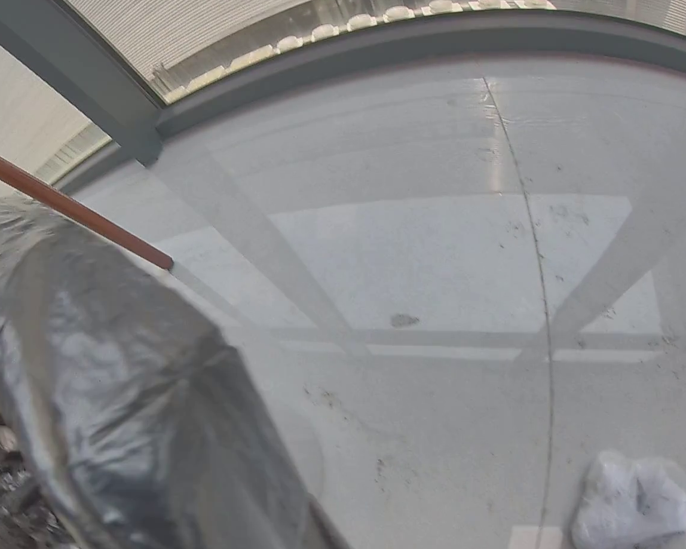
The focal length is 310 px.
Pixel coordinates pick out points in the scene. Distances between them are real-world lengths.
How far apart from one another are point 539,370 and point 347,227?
0.295 meters

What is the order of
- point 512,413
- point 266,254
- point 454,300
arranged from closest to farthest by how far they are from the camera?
point 512,413, point 454,300, point 266,254

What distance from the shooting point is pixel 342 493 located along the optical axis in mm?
284

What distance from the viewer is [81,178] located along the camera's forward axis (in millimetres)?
898

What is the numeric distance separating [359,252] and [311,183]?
6.47 inches

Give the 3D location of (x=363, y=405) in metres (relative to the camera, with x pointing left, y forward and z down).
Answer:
(-0.026, 0.327, 0.144)

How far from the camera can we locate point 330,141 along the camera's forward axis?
1.774ft

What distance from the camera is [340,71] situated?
62.8cm

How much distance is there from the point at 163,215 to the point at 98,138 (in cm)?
63.1

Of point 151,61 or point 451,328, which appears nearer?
point 451,328

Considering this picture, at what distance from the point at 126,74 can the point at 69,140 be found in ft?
1.607

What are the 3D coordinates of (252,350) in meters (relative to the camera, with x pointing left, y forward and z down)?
(0.119, 0.391, 0.100)

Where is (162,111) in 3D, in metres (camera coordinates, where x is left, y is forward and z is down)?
(0.475, 0.739, -0.478)

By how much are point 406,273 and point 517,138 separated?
0.922 feet

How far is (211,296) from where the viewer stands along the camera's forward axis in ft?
1.492

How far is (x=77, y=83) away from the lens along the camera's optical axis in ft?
1.615

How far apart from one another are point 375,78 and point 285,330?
1.737 ft

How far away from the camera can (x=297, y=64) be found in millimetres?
616

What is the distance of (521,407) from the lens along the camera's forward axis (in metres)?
0.286

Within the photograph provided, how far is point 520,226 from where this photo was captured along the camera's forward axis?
0.377m

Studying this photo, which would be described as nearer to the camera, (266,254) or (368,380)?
(368,380)

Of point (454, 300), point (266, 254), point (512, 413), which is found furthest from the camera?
point (266, 254)

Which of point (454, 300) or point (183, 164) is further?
point (183, 164)
